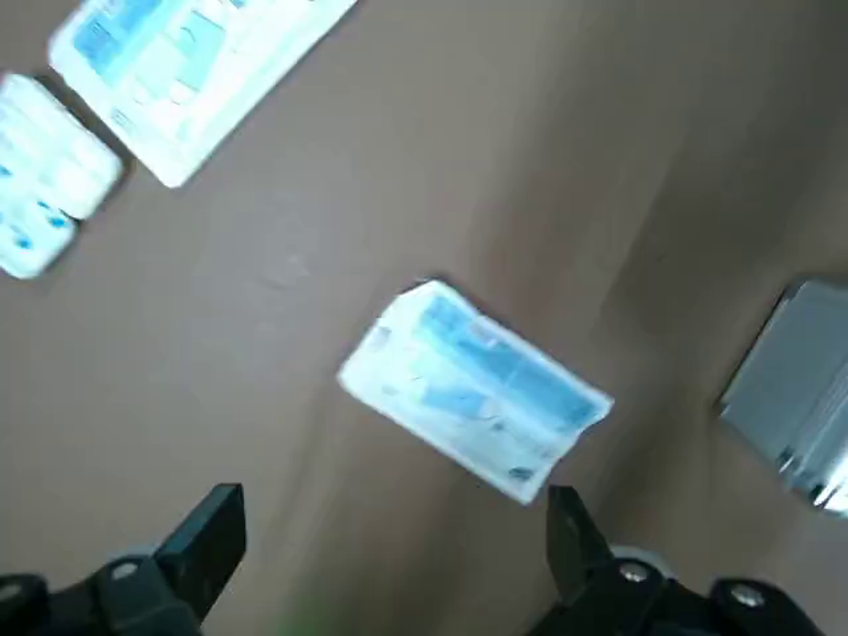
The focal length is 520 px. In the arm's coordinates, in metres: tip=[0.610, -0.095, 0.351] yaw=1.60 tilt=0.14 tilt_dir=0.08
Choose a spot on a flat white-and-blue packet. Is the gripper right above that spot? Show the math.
Flat white-and-blue packet: pixel (475, 390)
Where the gripper would land: (420, 285)
Offset right in the picture ≈ 0.052 m
Offset up in the picture ≈ -0.106 m
Picture right, in the arm's axes = (cos(yaw), sin(yaw)) = (cos(1.60), sin(1.60)) = (-0.029, 1.000)
Picture up, in the arm's axes = (-sin(yaw), cos(yaw)) = (-1.000, -0.029)
Move = offset right × picture right + offset up × picture up = 0.052 × (-0.029, 1.000) + (-0.106) × (-1.000, -0.029) = (0.104, 0.055) m
New position = tip + move = (0.610, -0.095) + (0.104, 0.055) = (0.714, -0.040) m
Length of the move = √(0.104² + 0.055²) = 0.118 m
Lined up (within 0.02 m)? 0.118 ≥ 0.02, so no
